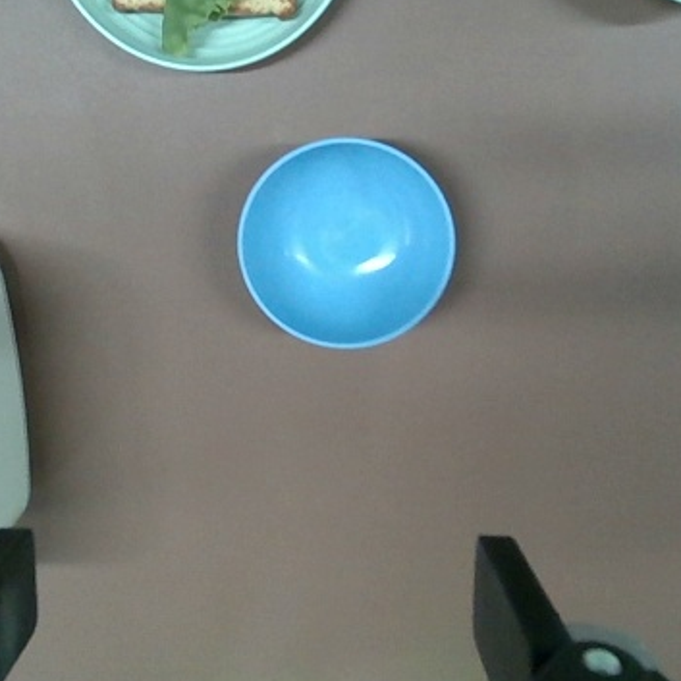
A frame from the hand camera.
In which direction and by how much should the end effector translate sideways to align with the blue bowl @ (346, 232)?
It comes to 39 mm to the right.
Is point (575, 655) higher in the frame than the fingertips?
No.
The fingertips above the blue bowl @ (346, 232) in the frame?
No.
